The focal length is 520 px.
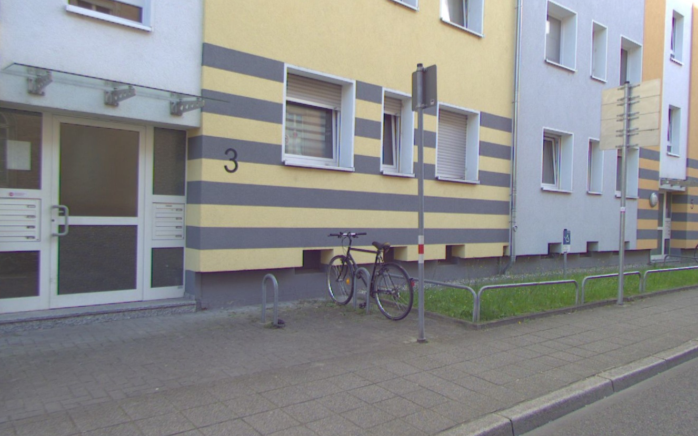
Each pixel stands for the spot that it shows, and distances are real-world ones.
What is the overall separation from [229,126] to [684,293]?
28.1ft

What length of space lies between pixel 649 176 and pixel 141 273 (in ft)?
45.0

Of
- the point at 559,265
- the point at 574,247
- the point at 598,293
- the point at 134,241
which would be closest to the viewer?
the point at 134,241

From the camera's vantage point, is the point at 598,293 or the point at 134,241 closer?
the point at 134,241

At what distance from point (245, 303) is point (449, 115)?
530 centimetres

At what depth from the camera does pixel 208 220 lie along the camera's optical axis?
6.65 meters

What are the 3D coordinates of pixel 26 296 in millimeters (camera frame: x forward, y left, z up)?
(5824, 3528, -826)

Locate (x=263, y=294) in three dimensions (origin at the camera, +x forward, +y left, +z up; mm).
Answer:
(6279, 1020, -880)

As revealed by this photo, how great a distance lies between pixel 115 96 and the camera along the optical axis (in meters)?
5.88

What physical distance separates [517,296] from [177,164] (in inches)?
203

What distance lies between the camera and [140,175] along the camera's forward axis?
21.0ft

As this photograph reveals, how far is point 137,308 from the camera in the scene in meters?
6.22

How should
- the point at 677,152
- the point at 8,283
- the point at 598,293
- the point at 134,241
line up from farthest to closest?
the point at 677,152
the point at 598,293
the point at 134,241
the point at 8,283

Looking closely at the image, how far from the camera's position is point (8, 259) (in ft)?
18.8

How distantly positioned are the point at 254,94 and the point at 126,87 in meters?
1.63

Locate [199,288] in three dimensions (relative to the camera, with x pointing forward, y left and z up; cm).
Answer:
(672, 190, -86)

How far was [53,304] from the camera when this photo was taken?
5.98 metres

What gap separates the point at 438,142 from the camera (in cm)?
980

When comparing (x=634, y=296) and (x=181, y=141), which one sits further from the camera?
(x=634, y=296)

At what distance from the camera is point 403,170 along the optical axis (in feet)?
30.1

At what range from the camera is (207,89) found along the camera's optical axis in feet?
21.6

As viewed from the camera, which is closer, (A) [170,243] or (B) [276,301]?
(A) [170,243]

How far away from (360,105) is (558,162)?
656 centimetres
